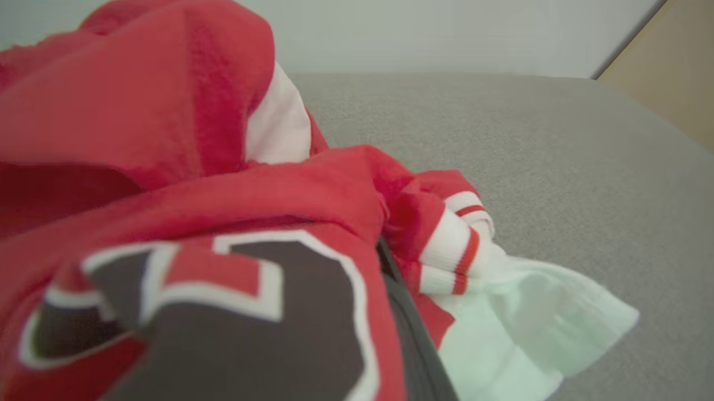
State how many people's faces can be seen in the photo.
None
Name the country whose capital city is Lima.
Lima is the capital of Peru.
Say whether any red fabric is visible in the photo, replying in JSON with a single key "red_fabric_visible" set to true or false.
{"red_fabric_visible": true}
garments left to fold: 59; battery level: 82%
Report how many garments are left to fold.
There are 59 garments left to fold.
pixel (x=474, y=171) further from lens than pixel (x=415, y=92)
Return a boolean.
false
From this vantage point, how far off is the spot located at (x=557, y=140), in centimeters?
That's 23.1 cm.
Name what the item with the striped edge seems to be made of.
Soft fabric
